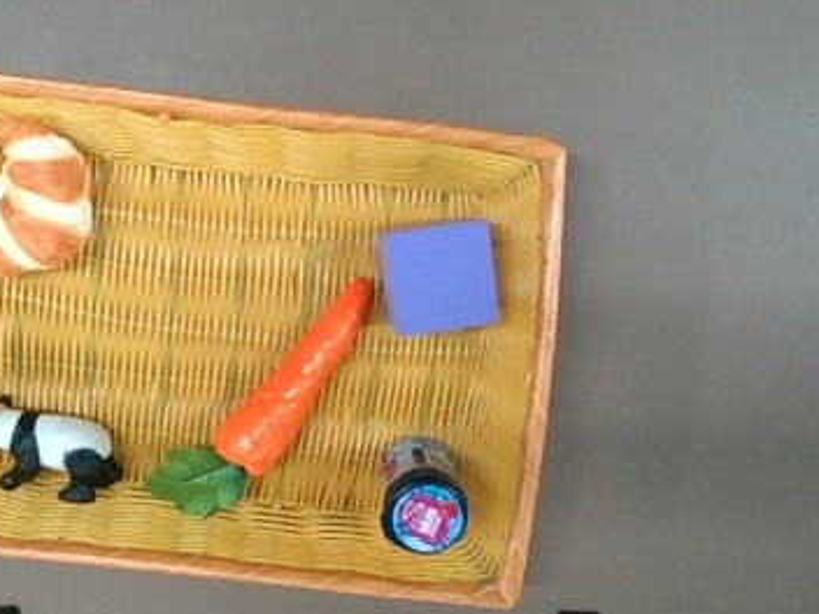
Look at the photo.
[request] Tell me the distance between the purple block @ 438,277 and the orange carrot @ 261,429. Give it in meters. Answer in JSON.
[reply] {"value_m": 0.14}
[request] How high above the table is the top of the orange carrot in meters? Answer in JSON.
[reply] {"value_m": 0.04}
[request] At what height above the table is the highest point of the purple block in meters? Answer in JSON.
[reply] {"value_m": 0.07}
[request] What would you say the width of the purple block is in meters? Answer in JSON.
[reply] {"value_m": 0.06}
